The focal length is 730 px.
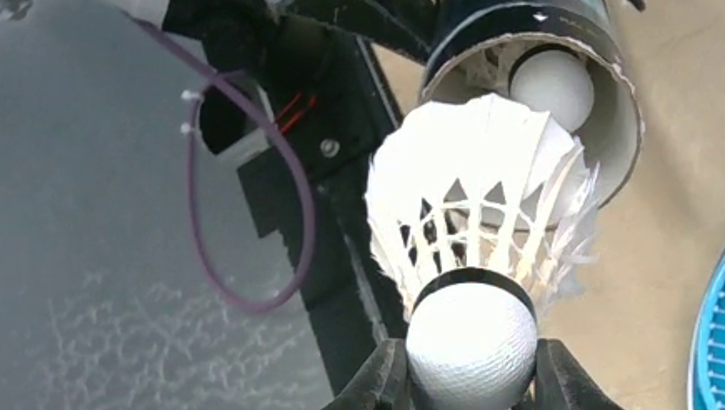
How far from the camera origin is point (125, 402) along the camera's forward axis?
577 millimetres

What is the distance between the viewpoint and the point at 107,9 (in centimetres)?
72.6

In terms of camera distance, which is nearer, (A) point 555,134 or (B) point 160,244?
(A) point 555,134

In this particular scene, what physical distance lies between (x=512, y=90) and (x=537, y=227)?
0.074 meters

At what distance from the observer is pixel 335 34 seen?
574mm

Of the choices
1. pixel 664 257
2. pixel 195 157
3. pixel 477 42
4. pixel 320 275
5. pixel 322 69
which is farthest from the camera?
pixel 195 157

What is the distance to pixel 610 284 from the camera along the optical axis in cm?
42.6

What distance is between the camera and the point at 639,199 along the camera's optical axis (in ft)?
1.422

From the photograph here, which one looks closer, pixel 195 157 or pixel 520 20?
pixel 520 20

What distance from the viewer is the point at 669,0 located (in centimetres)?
46.2

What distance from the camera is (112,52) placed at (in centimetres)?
70.4

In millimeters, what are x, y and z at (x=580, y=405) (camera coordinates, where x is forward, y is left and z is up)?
(96, -30, -28)

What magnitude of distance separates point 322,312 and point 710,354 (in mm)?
262

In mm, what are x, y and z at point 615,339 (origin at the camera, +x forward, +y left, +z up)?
(415, -152, -80)

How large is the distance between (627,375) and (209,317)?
0.312 meters

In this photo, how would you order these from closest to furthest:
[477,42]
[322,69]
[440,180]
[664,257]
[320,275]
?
[440,180]
[477,42]
[664,257]
[320,275]
[322,69]

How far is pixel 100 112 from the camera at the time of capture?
0.687 meters

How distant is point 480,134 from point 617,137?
0.213 ft

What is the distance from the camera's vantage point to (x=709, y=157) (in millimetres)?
419

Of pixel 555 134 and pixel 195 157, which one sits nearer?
pixel 555 134

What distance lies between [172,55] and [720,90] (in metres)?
0.449

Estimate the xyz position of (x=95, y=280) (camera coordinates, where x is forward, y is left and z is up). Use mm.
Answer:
(631, 215, -64)

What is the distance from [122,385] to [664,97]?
452 millimetres
